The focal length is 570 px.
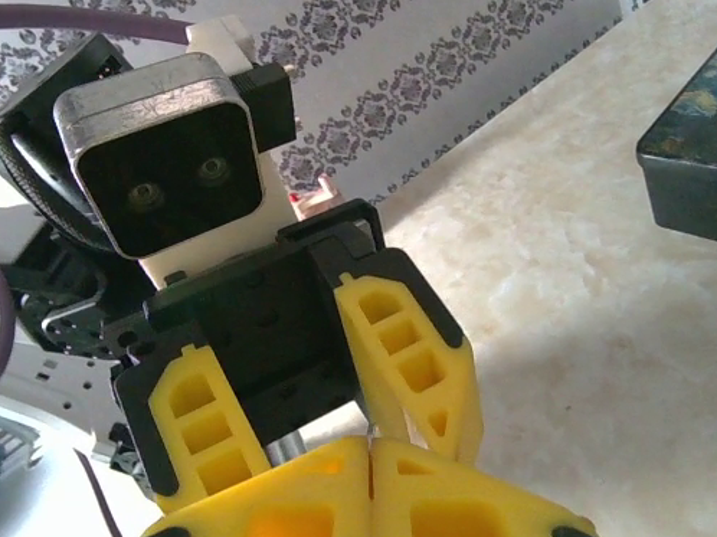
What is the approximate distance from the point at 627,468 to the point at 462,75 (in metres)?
0.557

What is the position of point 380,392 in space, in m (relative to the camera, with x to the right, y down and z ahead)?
(0.006, 0.034, 0.157)

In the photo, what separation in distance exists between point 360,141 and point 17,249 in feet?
1.711

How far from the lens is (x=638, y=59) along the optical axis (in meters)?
0.666

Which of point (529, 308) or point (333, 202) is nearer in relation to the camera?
point (529, 308)

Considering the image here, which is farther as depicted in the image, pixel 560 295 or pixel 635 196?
pixel 635 196

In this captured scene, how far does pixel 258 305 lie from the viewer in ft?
0.584

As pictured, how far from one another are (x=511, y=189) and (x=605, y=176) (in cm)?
9.8

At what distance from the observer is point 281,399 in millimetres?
194

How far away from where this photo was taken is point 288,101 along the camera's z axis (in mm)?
147

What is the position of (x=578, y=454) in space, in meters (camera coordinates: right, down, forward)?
(0.154, 0.130, 0.397)

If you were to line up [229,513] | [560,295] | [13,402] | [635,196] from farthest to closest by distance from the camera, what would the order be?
[635,196]
[560,295]
[13,402]
[229,513]

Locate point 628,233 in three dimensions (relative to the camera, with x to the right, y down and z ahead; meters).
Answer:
(0.242, -0.031, 0.502)

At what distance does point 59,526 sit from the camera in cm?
60.5

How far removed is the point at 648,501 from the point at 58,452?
65.0 cm

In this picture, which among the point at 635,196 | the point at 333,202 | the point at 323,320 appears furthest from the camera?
the point at 333,202

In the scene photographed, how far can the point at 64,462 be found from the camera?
67.7 cm

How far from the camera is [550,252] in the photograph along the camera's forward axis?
53.3cm

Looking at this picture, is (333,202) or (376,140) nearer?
(333,202)

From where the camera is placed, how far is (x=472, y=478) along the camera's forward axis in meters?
0.076

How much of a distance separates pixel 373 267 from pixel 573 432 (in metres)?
0.306

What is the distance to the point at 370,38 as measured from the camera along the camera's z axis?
2.275ft

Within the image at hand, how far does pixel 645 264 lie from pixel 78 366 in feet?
1.486
